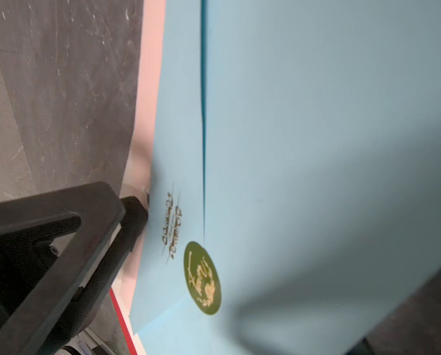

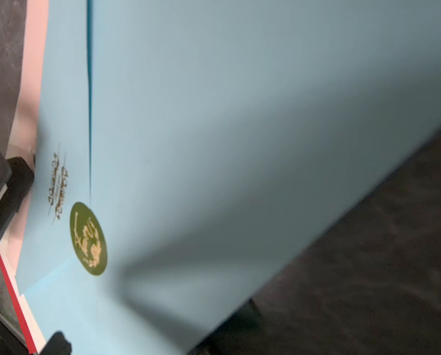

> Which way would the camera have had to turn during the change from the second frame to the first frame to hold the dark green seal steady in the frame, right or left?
Right.
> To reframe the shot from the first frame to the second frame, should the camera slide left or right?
Right.
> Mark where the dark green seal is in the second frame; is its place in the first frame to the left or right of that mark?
Right.
